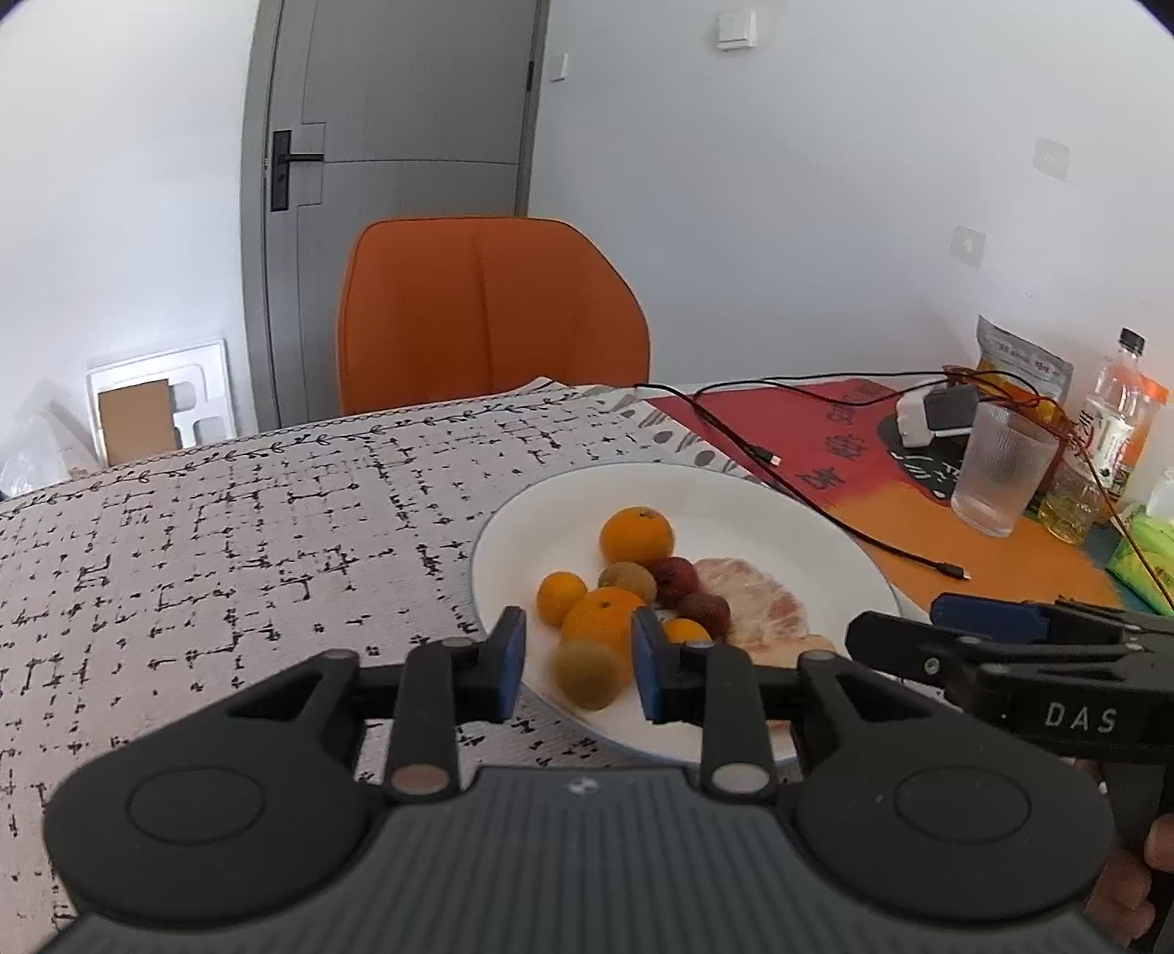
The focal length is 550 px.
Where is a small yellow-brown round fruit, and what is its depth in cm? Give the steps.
Position in the image: (560, 591)
Endpoints: (540, 617), (574, 575)
Span in the image = √((574 - 540)² + (617 - 575)²) = 54 px
Physical span ≈ 2.4 cm
Depth = focal length · physical span / span in the image = 550 · 2.4 / 54 = 24.4 cm
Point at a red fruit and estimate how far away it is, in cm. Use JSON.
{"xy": [711, 610], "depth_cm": 24.1}
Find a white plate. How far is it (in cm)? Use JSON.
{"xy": [544, 531], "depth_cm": 27.8}
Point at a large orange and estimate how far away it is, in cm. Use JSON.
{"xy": [601, 617], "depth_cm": 21.1}
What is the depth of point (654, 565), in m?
0.27
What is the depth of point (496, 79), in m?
1.30
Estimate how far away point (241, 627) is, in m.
0.22
